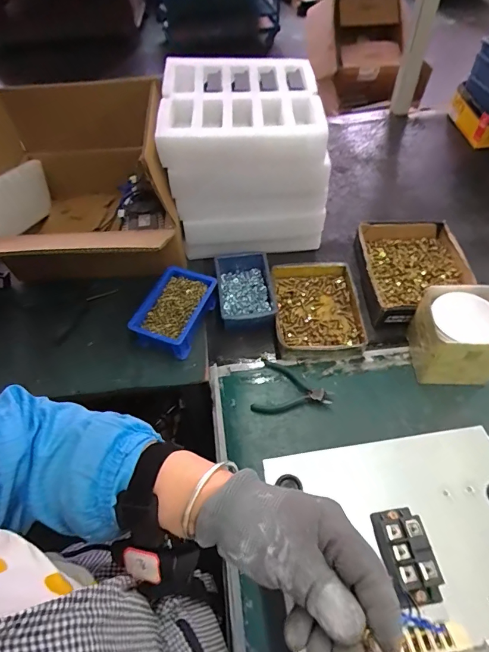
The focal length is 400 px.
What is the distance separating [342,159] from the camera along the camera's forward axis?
999mm

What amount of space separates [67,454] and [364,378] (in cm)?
45.4

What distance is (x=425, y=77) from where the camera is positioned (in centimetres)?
161.9

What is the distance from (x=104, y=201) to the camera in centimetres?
85.7

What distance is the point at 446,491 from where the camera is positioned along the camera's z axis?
16.53 inches

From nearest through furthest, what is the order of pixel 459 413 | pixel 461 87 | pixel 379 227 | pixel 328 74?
pixel 459 413 < pixel 379 227 < pixel 461 87 < pixel 328 74

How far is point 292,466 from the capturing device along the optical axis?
44.6cm

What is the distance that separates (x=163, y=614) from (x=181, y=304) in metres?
0.435

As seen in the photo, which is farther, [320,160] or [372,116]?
[372,116]

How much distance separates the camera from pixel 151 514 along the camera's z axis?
1.020 feet

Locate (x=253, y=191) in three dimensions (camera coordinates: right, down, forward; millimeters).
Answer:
(15, -213, 639)

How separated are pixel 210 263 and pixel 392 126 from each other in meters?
0.692

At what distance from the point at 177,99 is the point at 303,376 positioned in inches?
19.28

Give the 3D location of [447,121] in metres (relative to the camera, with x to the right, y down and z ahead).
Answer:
(0.537, -0.540, 1.068)

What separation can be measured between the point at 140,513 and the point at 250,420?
0.979 ft

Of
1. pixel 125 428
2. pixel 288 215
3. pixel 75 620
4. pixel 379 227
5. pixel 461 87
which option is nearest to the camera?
pixel 75 620

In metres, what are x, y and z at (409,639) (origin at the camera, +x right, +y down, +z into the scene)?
(0.121, 0.229, 0.296)

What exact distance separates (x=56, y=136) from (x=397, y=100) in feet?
2.882

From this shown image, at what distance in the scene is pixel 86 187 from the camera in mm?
938

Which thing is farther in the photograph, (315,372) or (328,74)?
(328,74)

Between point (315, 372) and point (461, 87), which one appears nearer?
point (315, 372)

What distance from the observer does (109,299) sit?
0.720m

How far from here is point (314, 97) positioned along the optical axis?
674 millimetres
